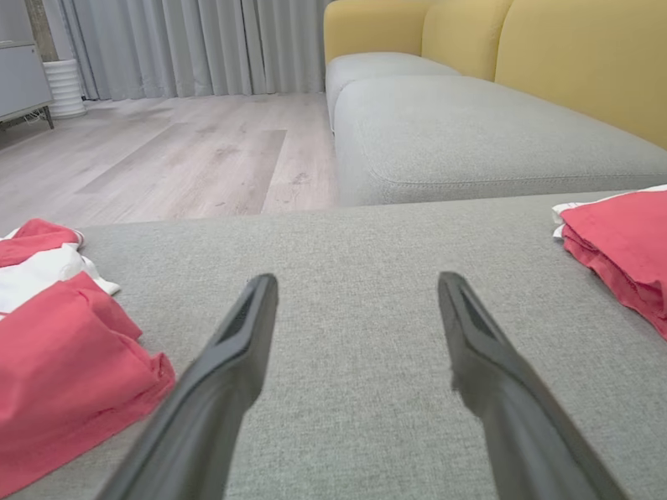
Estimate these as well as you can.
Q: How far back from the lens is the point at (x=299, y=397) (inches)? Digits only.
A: 8.0
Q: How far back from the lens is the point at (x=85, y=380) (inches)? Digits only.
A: 7.1
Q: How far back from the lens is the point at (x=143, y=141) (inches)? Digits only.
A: 86.5
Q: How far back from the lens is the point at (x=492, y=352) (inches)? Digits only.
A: 3.1
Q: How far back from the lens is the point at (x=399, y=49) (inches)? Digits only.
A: 101.0
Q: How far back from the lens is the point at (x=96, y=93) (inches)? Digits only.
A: 135.6
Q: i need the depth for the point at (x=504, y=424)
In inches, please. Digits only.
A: 2.8
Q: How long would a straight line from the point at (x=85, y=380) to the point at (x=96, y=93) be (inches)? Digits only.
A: 156.8
